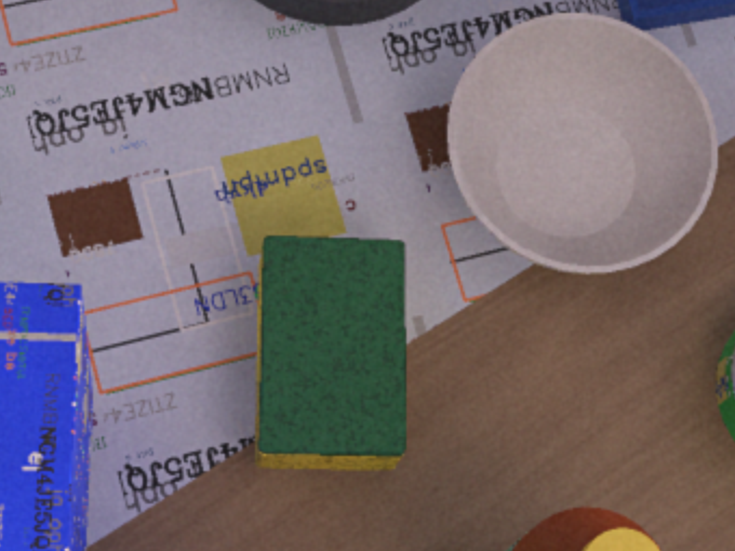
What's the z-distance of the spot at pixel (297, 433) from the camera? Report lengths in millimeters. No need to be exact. approximately 850 millimeters
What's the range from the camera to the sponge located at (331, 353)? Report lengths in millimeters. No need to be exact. approximately 861 millimeters
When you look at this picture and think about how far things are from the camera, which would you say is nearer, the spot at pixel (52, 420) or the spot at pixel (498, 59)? the spot at pixel (52, 420)
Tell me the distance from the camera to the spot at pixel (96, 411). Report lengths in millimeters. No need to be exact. approximately 883 millimeters
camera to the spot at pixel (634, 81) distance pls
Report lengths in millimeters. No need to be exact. approximately 930 millimeters
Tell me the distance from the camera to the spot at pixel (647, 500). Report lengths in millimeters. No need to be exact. approximately 897 millimeters
